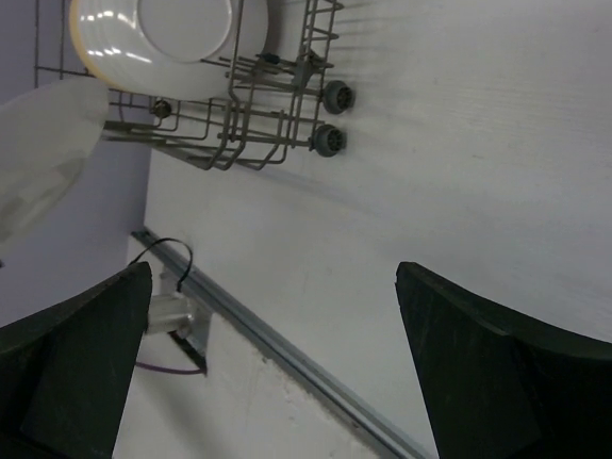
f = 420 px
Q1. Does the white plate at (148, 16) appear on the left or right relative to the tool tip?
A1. left

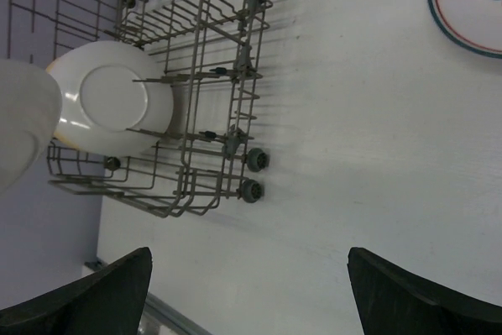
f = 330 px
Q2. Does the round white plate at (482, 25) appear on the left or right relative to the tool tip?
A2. right

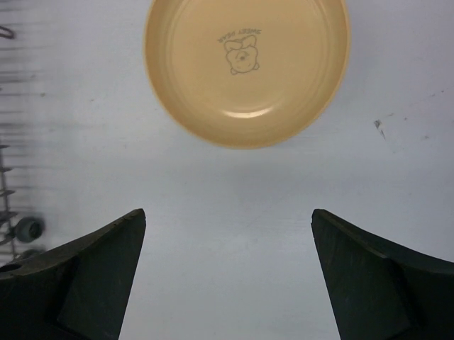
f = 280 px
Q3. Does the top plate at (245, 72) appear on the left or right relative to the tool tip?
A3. right

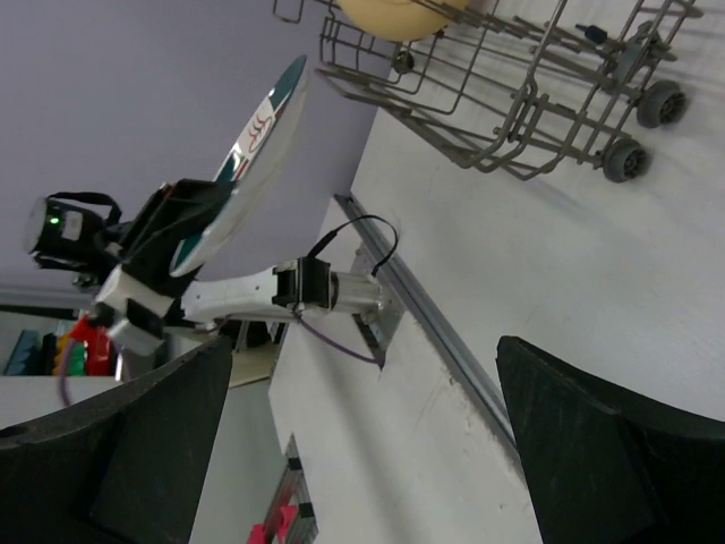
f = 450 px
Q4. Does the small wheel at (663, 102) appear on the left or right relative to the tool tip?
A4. right

